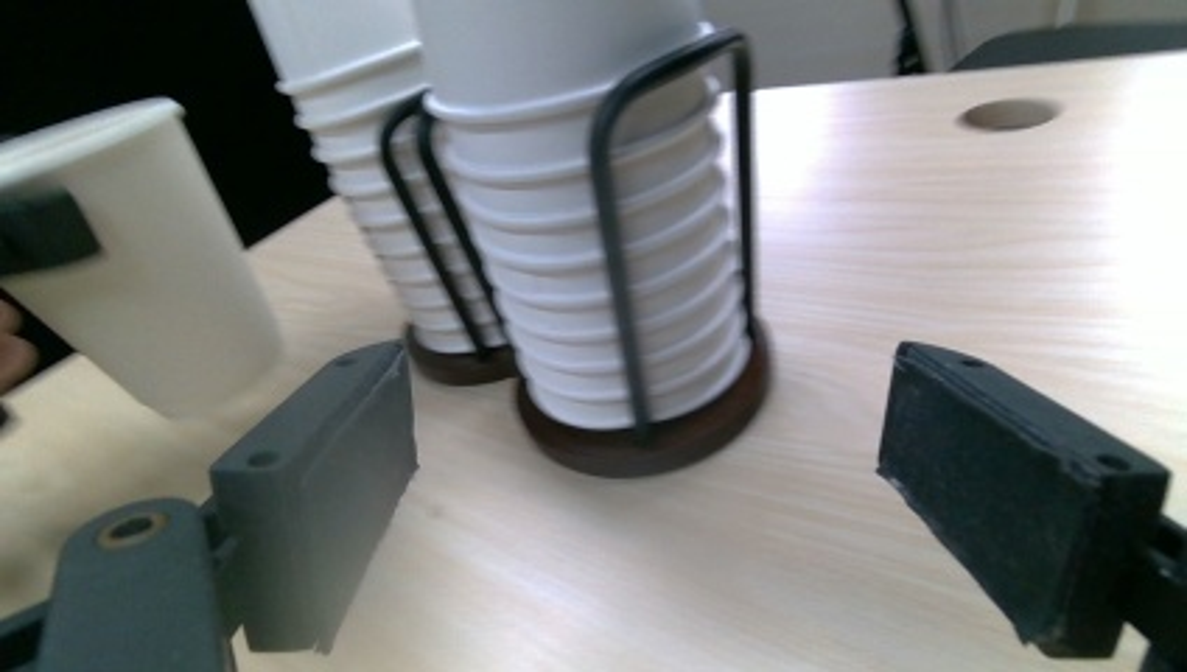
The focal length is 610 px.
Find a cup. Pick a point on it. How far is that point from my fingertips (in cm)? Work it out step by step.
Where the fingertips would meet: pixel (640, 370), depth ≈ 11.2 cm
Cup: pixel (158, 306), depth ≈ 22.4 cm
Forward = object depth - fingertip depth = 22.4 - 11.2 = 11.2 cm
Right of the fingertips ≈ -17.0 cm
Down from the fingertips ≈ -1.7 cm
Straight-line distance = sqrt(forward^2 + right^2 + down^2) = sqrt(11.2^2 + (-17.0)^2 + (-1.7)^2) = 20.4 cm
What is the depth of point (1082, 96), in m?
0.356
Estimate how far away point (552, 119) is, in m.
0.155
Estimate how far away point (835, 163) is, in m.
0.372
